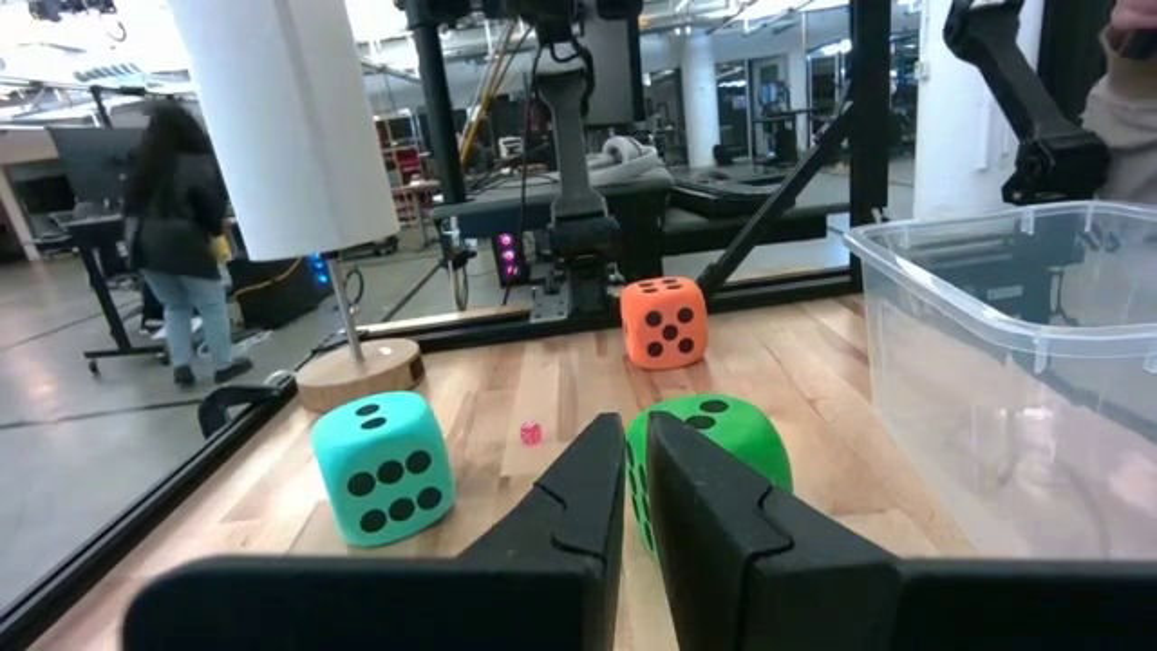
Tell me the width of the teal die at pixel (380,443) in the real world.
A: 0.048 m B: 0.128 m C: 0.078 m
C
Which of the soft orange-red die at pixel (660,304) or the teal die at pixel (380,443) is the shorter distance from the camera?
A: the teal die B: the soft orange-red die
A
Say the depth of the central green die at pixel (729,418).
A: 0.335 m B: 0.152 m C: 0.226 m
A
